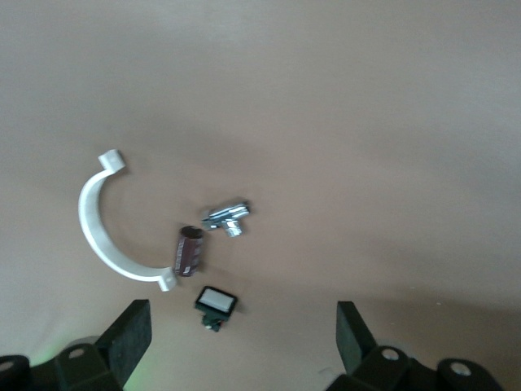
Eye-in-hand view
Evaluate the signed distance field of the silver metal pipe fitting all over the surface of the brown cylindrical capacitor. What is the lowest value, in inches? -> approximately 0.7 inches
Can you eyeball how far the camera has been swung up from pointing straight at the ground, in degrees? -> approximately 24 degrees
